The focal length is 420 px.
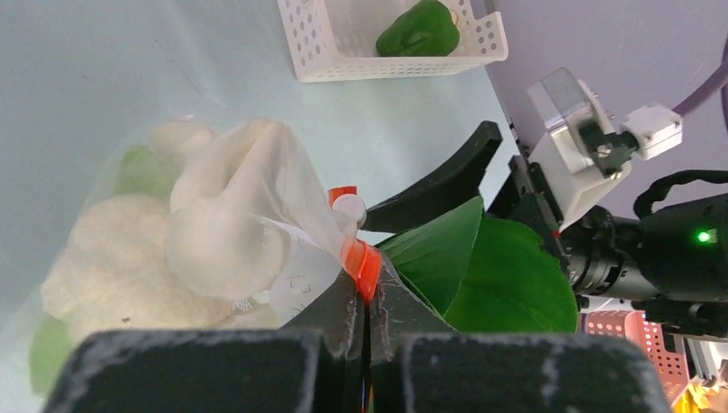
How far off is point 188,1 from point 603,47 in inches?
21.79

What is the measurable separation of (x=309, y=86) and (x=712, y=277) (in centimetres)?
37.2

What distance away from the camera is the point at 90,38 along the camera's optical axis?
322 millimetres

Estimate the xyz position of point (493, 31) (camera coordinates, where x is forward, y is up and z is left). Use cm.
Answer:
(53.8, 23.0, -17.1)

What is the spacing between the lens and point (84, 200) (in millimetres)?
308

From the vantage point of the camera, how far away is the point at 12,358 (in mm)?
276

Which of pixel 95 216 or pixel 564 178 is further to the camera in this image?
pixel 95 216

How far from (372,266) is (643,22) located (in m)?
0.62

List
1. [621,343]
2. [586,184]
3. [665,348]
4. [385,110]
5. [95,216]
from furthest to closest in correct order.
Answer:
[665,348]
[385,110]
[95,216]
[586,184]
[621,343]

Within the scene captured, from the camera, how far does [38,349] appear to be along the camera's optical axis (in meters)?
0.28

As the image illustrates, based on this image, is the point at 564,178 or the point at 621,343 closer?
the point at 621,343

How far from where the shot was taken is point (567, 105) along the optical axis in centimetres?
19.3

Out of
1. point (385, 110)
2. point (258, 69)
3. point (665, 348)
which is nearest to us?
point (258, 69)

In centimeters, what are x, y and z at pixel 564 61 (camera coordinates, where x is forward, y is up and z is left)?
(63.5, 22.7, -31.4)

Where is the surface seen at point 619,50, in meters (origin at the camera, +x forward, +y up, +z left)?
(0.579, 0.224, -0.367)

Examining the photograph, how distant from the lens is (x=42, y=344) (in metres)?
0.28

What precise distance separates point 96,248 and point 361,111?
0.30 m

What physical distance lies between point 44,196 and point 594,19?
2.217 ft

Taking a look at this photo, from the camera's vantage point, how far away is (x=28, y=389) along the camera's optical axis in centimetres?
27.9

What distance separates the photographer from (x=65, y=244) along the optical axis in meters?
0.30

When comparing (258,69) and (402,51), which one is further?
(402,51)

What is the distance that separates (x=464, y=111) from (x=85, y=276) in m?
0.50

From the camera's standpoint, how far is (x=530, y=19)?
0.63 m
